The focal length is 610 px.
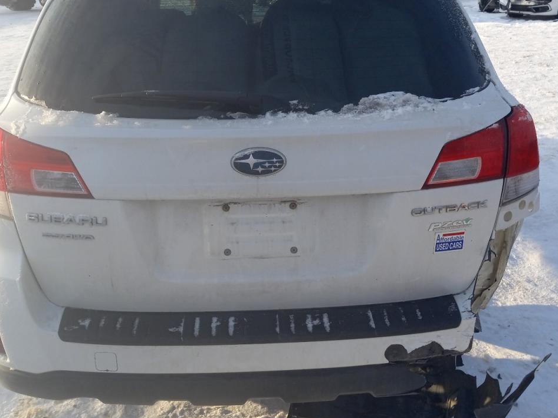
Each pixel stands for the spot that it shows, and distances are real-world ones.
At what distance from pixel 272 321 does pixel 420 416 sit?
3.05 feet

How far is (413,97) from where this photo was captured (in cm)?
210

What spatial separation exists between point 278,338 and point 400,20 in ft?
4.03

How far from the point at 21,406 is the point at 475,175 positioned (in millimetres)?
2218

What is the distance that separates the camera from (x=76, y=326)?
2.08 meters

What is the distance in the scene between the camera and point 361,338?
2067 millimetres

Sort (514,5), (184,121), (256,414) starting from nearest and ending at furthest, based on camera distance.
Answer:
(184,121), (256,414), (514,5)

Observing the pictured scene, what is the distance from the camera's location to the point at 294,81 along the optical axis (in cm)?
210

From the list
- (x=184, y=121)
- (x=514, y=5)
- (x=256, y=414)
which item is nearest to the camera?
(x=184, y=121)

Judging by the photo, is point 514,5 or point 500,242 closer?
point 500,242

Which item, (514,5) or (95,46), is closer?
(95,46)

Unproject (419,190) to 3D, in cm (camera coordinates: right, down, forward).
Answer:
(46, -6, 201)

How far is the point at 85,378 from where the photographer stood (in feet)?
6.91

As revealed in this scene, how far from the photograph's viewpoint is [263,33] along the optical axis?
7.15 feet

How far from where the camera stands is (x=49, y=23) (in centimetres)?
226

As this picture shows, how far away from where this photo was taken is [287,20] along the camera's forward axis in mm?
2188

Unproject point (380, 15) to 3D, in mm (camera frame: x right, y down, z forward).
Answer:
(375, -713, 2223)

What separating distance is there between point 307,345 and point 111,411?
3.91 feet

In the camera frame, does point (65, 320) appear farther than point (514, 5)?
No

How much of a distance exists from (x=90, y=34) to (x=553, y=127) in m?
6.03

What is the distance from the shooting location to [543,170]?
5.56 m

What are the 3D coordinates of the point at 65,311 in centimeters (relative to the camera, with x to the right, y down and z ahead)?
(-74, 36, 212)

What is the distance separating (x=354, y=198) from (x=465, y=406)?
3.65 feet
